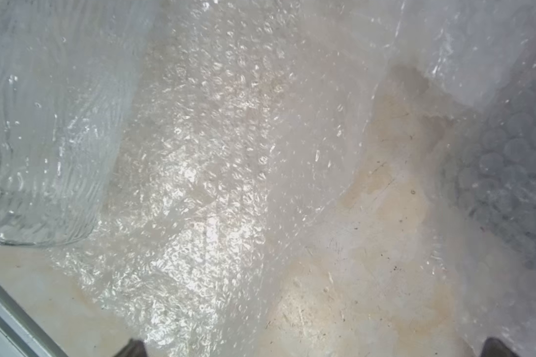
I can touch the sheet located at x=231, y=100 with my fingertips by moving 6 centimetres to the left, 1 centimetre up and 16 centimetres forward.
